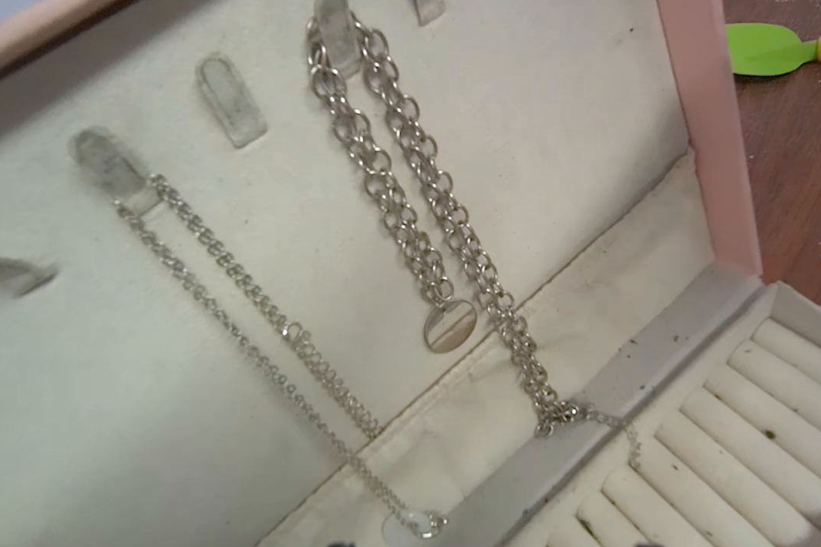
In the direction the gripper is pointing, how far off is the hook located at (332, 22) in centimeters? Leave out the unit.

8.7

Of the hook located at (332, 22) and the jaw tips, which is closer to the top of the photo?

the hook located at (332, 22)

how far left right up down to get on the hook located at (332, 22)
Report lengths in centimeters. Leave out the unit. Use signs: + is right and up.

(-4.1, 7.6)

